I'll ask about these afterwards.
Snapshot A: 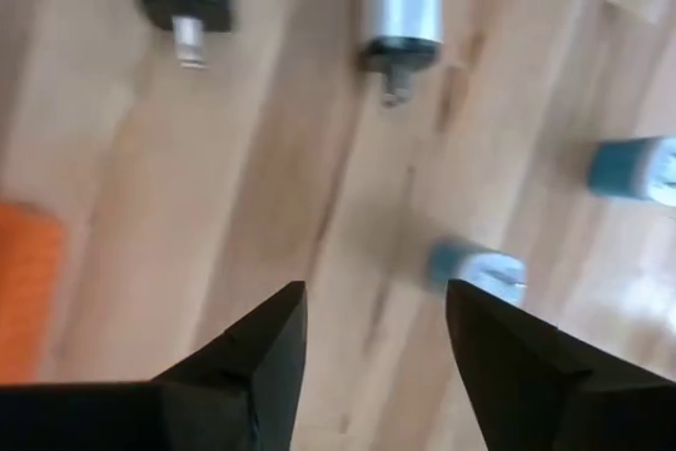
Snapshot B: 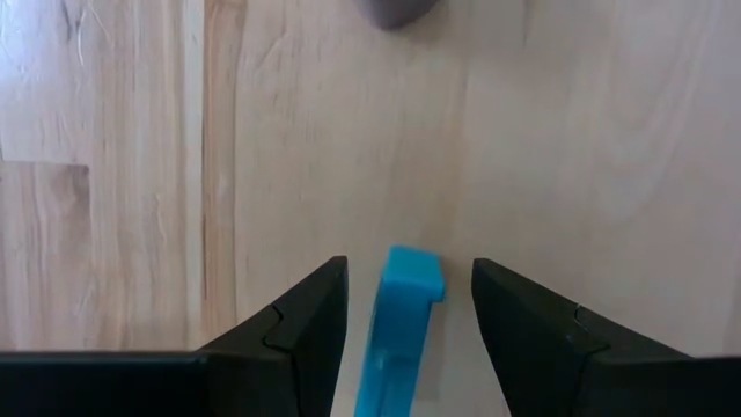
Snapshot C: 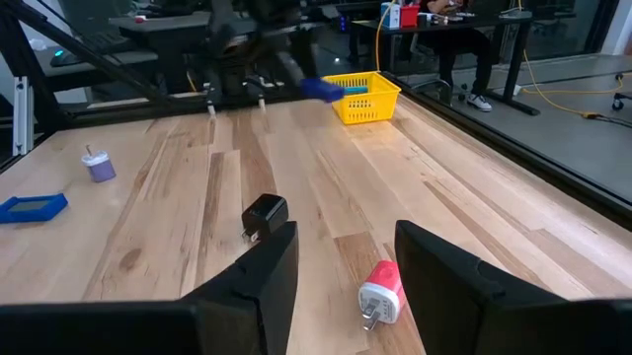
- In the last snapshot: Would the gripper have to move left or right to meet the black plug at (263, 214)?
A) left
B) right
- A) left
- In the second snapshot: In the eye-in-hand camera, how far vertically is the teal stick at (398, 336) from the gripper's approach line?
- 10 mm down
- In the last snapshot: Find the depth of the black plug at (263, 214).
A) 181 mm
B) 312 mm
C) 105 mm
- B) 312 mm
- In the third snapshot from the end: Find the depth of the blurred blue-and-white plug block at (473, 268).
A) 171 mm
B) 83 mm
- A) 171 mm
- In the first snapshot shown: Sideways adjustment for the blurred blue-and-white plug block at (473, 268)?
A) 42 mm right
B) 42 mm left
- A) 42 mm right
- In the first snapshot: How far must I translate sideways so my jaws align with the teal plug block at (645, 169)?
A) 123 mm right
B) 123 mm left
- A) 123 mm right
